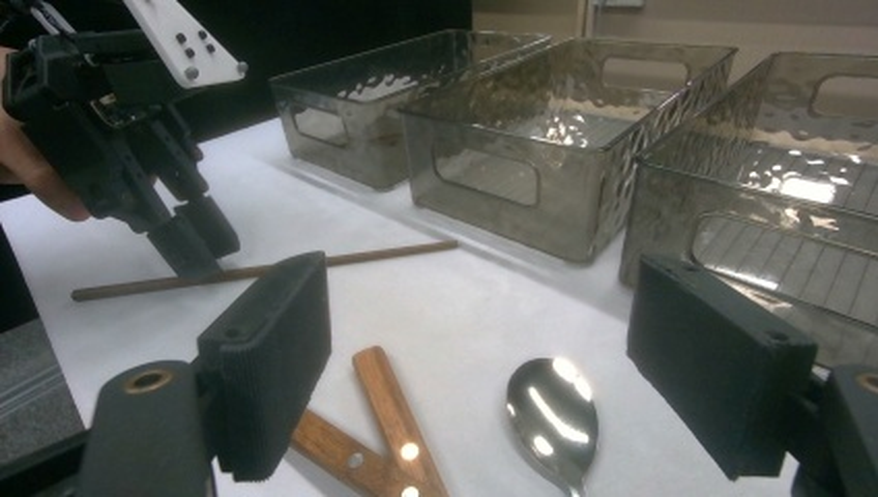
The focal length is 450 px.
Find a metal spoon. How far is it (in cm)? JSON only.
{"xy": [553, 413], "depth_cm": 18.5}
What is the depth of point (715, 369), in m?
0.07
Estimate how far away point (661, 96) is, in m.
0.44
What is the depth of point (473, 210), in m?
0.31
